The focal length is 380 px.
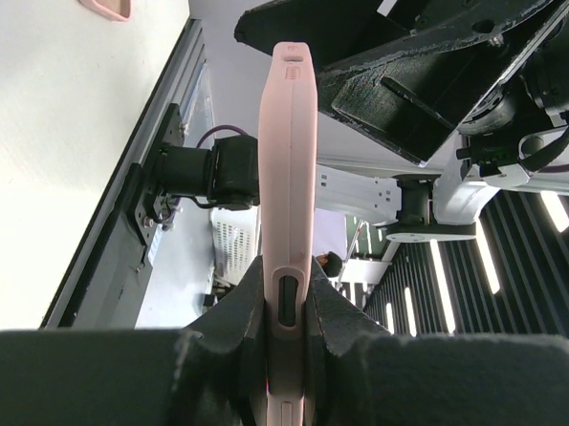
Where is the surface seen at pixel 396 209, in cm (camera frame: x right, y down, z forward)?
(15.5, -0.5, 51.9)

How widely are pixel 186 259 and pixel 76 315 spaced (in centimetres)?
35.0

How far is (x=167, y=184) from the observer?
18.12 inches

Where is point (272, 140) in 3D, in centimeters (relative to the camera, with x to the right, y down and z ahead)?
(-0.3, -1.5, 8.0)

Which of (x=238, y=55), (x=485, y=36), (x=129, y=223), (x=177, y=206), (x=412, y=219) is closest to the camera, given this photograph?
(x=485, y=36)

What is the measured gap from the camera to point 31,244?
0.253 meters

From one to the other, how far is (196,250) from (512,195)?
281.3 centimetres

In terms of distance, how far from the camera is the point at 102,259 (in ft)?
1.162

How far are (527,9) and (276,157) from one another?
0.473 ft

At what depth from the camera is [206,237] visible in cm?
82.5

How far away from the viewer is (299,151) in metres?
0.080

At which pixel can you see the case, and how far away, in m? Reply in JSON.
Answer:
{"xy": [287, 174], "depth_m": 0.082}

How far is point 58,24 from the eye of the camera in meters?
0.262

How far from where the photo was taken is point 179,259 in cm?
62.3

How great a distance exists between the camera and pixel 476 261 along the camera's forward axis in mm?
3242

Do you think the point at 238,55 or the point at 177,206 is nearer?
the point at 177,206

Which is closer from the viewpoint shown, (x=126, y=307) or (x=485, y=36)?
(x=485, y=36)

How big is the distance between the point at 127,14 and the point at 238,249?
0.637 m
